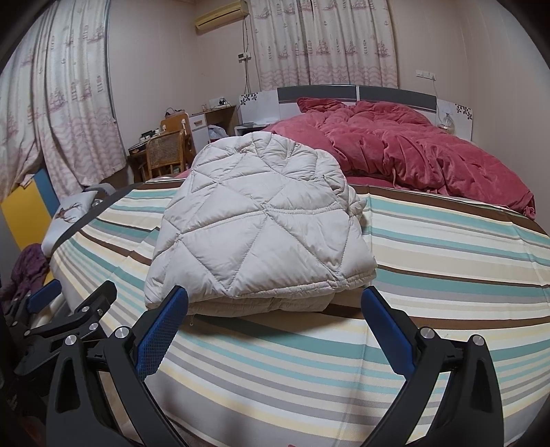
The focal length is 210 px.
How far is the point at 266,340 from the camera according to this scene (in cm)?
21.4

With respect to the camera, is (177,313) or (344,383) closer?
(177,313)

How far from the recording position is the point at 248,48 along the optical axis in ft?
6.525

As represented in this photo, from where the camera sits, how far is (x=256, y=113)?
2442 mm

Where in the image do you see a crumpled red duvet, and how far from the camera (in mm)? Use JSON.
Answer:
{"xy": [413, 151], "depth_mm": 576}

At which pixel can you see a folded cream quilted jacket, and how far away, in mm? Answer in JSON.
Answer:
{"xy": [261, 224], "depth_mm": 218}

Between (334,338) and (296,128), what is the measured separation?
0.836 meters

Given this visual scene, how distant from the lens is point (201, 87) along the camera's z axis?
7.948 feet

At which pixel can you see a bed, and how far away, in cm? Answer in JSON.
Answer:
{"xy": [447, 241], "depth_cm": 30.0}

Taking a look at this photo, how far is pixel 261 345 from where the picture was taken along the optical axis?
209 mm

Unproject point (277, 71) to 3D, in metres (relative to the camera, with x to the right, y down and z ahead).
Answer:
(0.036, -1.937, 2.059)

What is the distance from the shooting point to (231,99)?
2505 millimetres

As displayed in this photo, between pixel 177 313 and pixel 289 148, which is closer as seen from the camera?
pixel 177 313

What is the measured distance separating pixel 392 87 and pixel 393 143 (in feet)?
6.283

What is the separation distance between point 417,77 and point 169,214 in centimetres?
277.6

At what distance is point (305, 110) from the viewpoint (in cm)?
205.6

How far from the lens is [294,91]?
6.957 ft

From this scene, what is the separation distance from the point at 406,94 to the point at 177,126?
8.405ft

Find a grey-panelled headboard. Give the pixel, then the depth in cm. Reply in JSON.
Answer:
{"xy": [358, 95], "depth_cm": 188.6}

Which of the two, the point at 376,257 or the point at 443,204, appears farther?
the point at 443,204

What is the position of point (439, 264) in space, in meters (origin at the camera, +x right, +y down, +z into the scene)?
(0.269, 0.056, 0.265)
